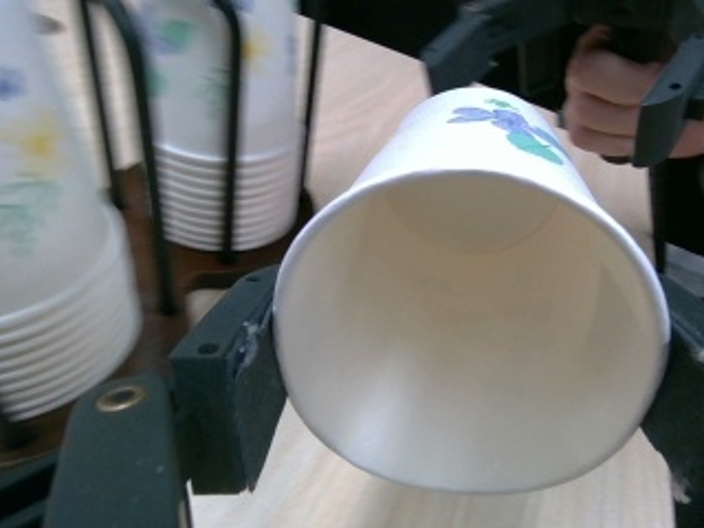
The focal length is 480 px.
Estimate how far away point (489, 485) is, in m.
0.083
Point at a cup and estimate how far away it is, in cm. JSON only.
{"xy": [471, 313], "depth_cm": 12.1}
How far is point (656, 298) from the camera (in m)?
0.071
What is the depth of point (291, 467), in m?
0.171
